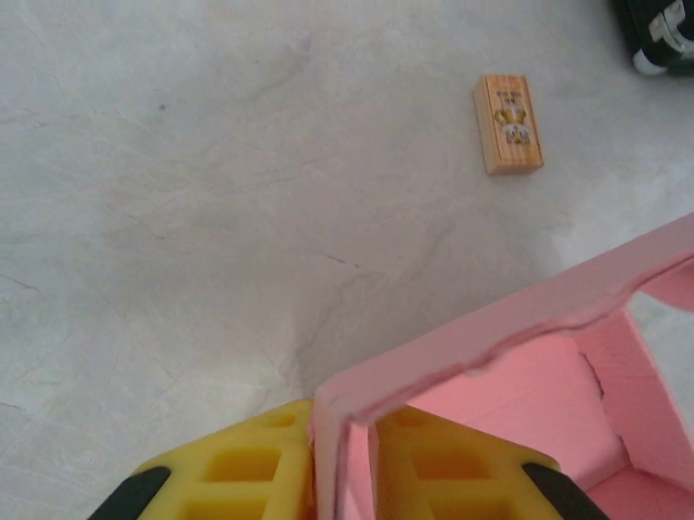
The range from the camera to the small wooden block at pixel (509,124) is 24.8 centimetres.
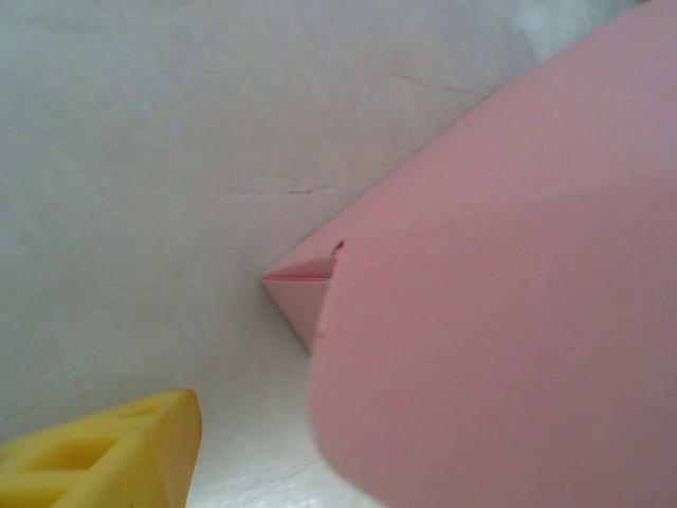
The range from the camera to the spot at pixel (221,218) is 11.2 centimetres.
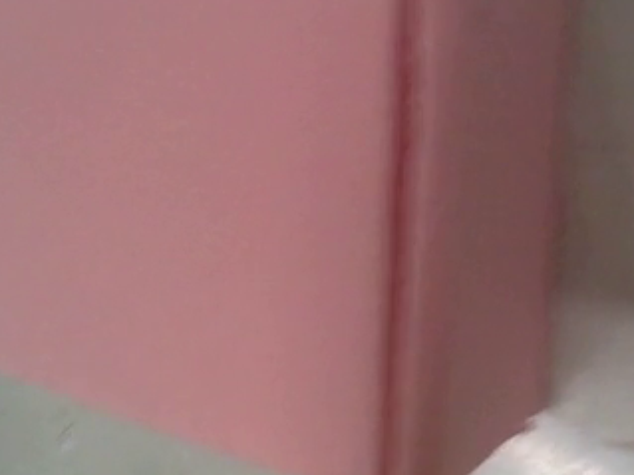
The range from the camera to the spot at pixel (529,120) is 11.5 centimetres.
